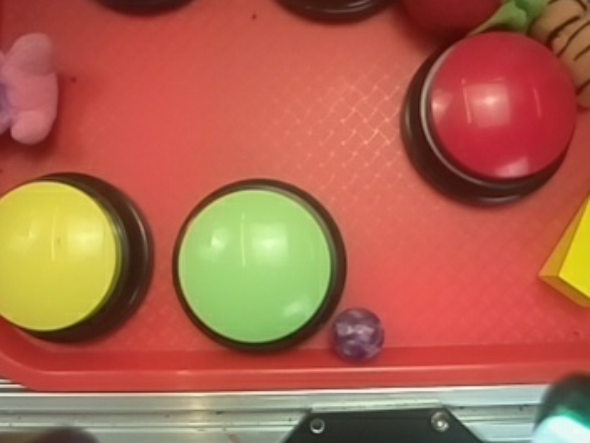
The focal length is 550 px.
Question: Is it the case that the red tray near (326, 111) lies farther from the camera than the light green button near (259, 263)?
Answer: Yes

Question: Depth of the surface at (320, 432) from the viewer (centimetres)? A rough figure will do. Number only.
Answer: 26

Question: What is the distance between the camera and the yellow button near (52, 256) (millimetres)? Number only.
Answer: 266

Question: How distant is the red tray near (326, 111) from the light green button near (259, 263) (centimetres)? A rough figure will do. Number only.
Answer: 9

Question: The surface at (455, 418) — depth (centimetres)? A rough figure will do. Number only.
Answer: 26

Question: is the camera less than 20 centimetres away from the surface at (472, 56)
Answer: No

